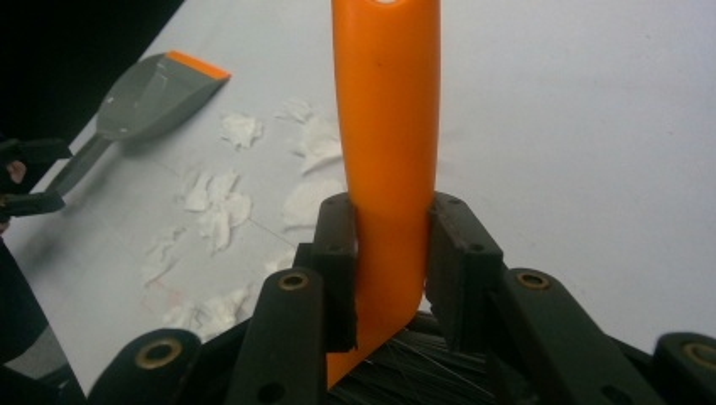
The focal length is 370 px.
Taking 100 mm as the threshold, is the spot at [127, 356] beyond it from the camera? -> no
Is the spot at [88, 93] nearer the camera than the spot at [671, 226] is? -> no
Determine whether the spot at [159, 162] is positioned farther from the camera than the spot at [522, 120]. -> yes
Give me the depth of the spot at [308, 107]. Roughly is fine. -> 344 mm
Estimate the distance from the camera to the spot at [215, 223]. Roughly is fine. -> 332 mm
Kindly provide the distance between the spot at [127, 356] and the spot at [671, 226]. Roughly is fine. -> 231 mm
